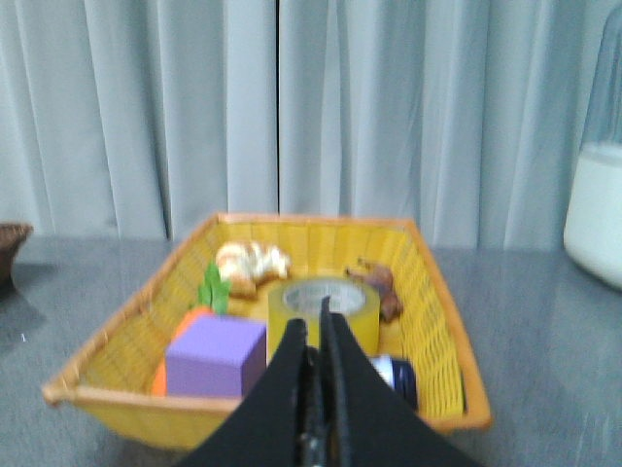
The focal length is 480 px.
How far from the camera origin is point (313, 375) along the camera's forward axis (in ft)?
0.310

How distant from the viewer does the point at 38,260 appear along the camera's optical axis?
0.739 meters

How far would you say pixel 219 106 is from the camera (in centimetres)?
78.6

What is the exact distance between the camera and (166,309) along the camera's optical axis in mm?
481

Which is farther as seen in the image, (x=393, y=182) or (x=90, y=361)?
(x=393, y=182)

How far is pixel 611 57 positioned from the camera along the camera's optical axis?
67.7 cm

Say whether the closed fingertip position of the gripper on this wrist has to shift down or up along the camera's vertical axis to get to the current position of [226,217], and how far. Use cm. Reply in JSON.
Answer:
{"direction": "up", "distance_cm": 3.9}

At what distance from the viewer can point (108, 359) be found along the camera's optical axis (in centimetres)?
37.2

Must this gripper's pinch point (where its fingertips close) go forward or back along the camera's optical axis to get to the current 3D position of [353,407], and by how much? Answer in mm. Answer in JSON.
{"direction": "back", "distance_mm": 41}

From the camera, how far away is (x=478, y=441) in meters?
0.362

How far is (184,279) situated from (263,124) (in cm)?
32.7

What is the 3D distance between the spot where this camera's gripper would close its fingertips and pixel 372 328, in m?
0.338

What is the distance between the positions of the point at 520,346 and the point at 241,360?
309mm

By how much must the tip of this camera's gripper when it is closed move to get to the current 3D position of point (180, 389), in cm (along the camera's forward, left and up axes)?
(23.9, 9.7, -9.1)

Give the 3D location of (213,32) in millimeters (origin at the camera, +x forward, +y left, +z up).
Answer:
(746, 147, 293)

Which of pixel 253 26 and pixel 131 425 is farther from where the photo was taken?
pixel 253 26

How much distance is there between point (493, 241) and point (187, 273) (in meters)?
0.527

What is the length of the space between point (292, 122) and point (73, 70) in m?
0.357

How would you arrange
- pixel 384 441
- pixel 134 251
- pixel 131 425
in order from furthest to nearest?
pixel 134 251
pixel 131 425
pixel 384 441

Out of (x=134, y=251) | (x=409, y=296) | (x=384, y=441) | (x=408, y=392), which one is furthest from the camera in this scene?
(x=134, y=251)

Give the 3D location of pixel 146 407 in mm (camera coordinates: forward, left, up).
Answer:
(304, 102, -116)

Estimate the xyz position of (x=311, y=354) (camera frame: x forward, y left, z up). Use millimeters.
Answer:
(97, -1, -27)

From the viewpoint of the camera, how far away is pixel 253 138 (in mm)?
777

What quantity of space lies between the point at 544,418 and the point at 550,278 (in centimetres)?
34.2

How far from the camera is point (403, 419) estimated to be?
7.1cm

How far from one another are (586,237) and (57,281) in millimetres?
724

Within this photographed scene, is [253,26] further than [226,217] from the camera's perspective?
Yes
